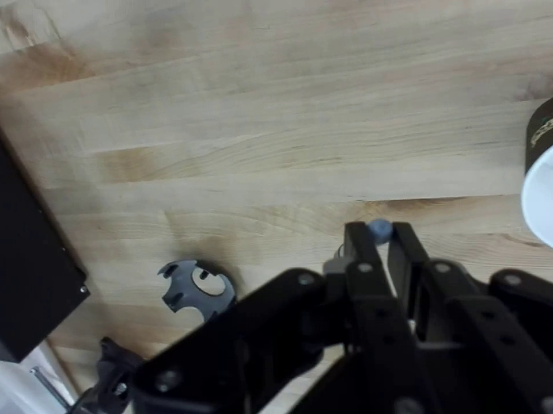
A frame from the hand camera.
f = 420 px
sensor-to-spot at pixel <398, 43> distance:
332 mm
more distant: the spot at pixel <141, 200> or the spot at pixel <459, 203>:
the spot at pixel <141, 200>
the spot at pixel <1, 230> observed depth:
559 mm
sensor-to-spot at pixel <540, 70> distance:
304 mm
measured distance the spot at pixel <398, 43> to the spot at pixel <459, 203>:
156 mm
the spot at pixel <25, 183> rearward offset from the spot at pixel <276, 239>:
114 mm
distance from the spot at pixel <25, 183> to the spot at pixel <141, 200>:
189 mm
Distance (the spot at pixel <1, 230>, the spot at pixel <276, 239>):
354 mm
